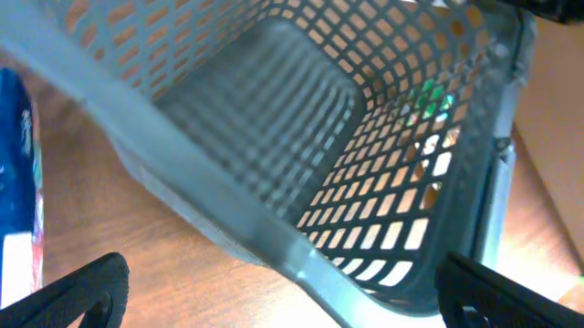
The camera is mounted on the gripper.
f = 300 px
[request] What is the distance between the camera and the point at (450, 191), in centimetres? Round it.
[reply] About 21 cm from the camera.
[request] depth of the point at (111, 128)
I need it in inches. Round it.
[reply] It's 4 in away.
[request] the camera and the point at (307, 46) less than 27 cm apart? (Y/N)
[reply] N
